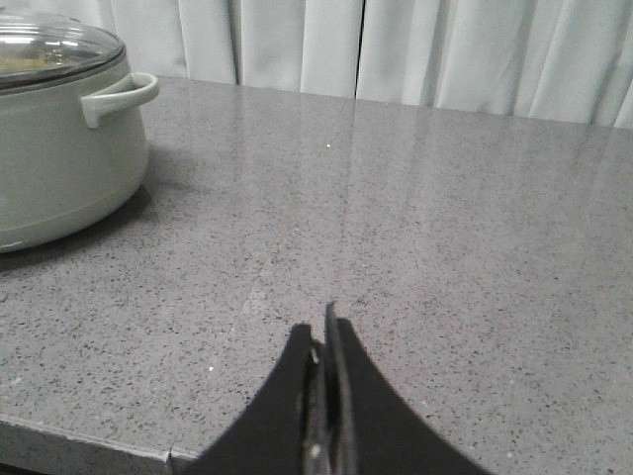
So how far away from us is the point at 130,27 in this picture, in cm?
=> I'd estimate 80.1 centimetres.
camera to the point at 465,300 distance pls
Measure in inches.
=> Looks like 14.8 inches.
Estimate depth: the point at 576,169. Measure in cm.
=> The point at 576,169 sits about 59.0 centimetres away.
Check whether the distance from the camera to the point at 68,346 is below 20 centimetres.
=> no
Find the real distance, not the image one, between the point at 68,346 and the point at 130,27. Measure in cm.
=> Straight line: 64.4 centimetres.
